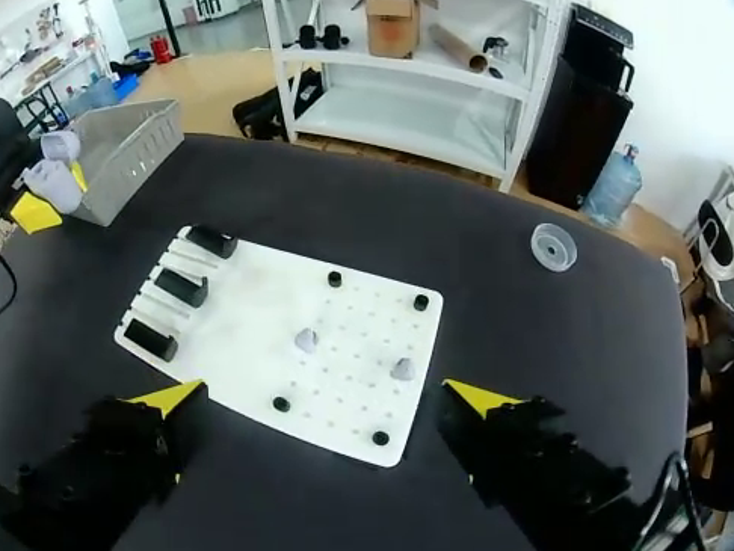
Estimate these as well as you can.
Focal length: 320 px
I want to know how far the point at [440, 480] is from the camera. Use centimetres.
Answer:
20.8 cm
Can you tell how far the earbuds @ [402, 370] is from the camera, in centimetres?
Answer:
24.3 cm
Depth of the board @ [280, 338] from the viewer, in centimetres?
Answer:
26.3 cm
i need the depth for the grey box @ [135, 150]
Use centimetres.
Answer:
34.7 cm
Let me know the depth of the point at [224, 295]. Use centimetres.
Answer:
28.4 cm
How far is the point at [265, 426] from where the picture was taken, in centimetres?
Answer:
22.6 cm
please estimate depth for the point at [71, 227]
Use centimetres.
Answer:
34.1 cm
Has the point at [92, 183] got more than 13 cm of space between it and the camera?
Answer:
Yes
